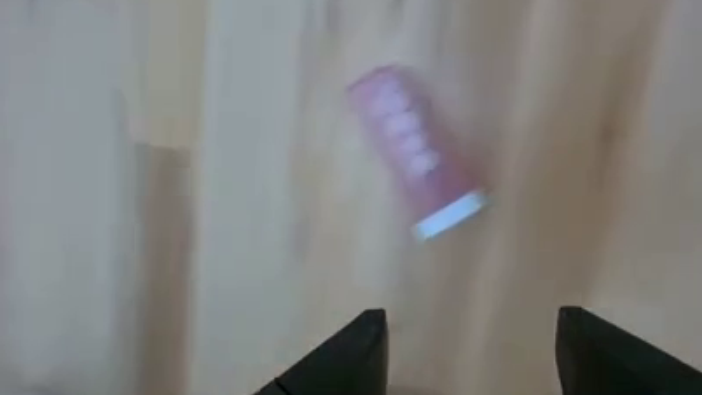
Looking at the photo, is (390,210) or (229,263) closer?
(390,210)

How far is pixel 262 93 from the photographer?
0.795 feet

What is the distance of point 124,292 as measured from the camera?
0.283 m

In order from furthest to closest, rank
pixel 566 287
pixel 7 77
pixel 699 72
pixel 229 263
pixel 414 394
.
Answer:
1. pixel 7 77
2. pixel 229 263
3. pixel 414 394
4. pixel 566 287
5. pixel 699 72

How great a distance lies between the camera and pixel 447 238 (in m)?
0.225

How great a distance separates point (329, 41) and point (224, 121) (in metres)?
0.058

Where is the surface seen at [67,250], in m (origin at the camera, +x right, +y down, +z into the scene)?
(-0.136, 0.027, 0.290)

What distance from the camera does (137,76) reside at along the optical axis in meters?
0.261

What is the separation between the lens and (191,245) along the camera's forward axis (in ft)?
0.873

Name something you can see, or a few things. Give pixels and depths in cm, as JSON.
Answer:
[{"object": "pink bottle", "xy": [414, 152], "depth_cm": 22.4}]

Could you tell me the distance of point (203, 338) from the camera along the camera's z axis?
0.895 feet

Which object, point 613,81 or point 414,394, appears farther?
point 414,394

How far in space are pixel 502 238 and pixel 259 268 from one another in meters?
0.108

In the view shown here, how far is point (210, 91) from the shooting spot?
0.250 m

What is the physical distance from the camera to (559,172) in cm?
20.6

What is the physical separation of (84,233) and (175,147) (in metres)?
0.068

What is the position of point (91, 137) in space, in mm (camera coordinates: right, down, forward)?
(-116, -27, 274)

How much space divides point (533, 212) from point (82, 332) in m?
0.229
